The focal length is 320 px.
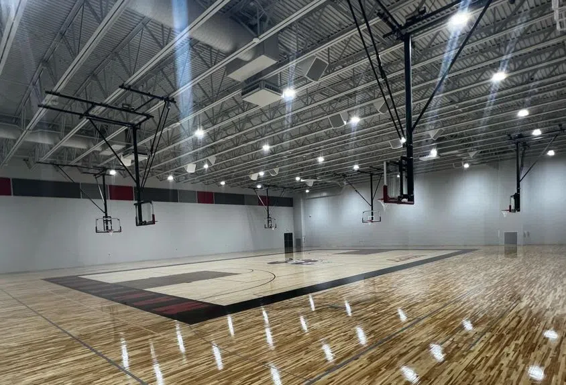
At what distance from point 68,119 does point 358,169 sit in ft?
54.3

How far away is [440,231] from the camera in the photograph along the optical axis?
22.7m

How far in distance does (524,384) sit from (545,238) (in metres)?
20.6

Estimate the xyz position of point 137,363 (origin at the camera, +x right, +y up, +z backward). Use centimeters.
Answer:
(-180, -212, -402)

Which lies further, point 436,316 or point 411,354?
point 436,316

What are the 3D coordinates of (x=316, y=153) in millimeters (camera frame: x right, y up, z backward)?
(1897, 2160, -18125)

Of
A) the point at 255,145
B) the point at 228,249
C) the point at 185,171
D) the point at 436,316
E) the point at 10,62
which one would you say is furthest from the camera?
the point at 228,249

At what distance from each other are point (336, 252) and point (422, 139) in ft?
29.3

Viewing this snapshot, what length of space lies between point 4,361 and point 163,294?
432cm

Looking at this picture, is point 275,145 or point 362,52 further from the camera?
point 275,145

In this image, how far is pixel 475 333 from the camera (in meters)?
4.62

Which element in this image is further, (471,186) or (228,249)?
(228,249)

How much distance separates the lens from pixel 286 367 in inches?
146

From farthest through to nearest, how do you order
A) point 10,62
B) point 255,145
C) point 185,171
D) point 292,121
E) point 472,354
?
1. point 185,171
2. point 255,145
3. point 292,121
4. point 10,62
5. point 472,354

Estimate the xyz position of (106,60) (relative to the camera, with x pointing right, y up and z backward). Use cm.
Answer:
(-458, 341, -838)

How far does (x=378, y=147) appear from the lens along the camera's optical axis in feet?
57.1

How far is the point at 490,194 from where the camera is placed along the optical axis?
21.0 metres

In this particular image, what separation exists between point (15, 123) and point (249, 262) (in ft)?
37.5

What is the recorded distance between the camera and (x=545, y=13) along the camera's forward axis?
6.86 m

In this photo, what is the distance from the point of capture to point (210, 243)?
983 inches

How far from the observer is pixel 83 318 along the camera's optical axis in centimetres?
653

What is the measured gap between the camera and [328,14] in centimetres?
711

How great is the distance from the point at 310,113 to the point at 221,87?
404cm
